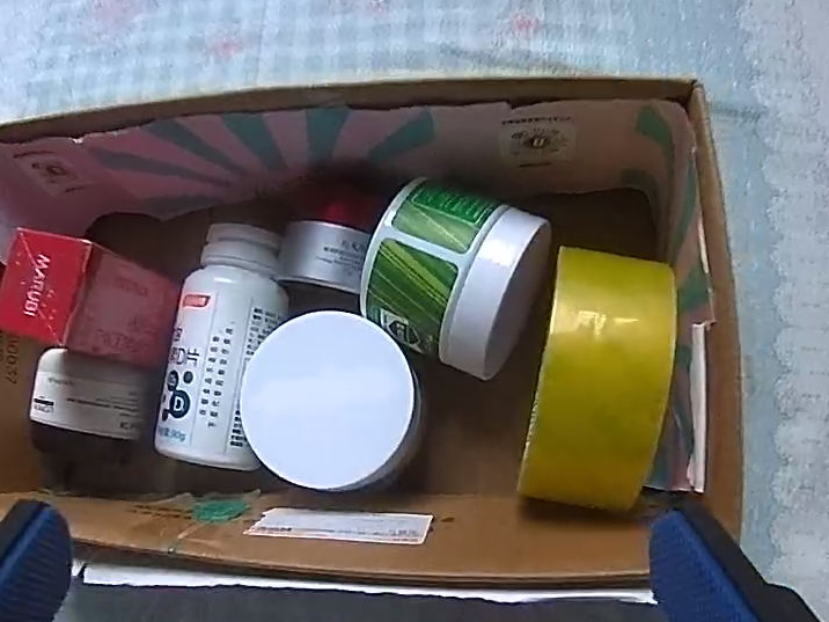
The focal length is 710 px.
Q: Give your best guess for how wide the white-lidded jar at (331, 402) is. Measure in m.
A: Approximately 0.072 m.
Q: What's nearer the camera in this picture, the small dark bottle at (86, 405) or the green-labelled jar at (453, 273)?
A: Should be the green-labelled jar.
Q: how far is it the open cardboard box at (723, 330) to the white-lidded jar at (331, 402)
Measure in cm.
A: Around 14.3 cm.
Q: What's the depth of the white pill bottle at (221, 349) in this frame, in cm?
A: 29.6 cm, roughly.
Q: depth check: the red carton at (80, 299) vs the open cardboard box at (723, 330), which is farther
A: The farther one is the red carton.
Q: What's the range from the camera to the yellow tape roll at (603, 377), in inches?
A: About 8.4 in.
